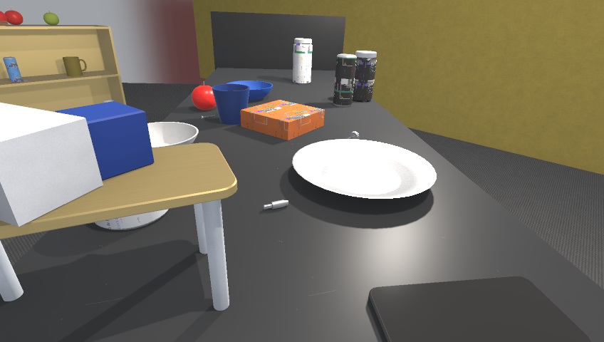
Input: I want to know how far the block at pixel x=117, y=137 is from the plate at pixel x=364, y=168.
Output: 375mm.
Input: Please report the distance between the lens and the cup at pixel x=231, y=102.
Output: 682mm.
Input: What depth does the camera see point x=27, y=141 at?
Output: 168mm.
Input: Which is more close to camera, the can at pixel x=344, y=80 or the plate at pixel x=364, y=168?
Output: The plate.
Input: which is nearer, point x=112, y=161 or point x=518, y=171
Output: Point x=112, y=161.
